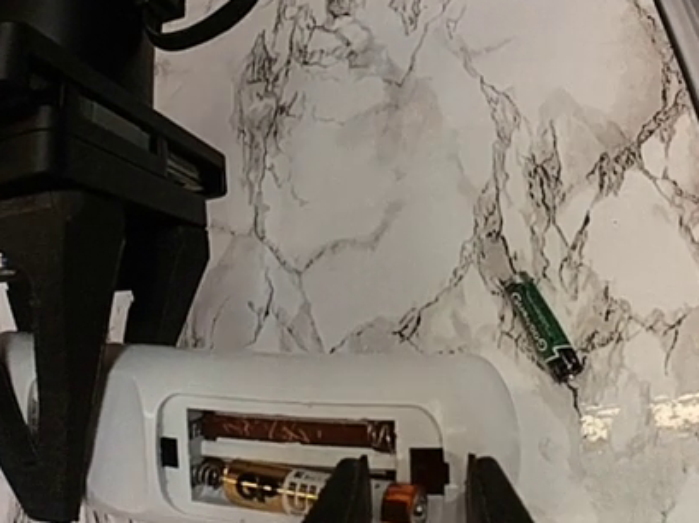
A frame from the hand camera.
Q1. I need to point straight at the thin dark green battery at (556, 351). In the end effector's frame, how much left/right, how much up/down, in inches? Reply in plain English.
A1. Move 1.9 inches to the right and 1.7 inches down.

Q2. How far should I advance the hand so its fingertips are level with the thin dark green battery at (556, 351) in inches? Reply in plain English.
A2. 3.3 inches in the pointing direction.

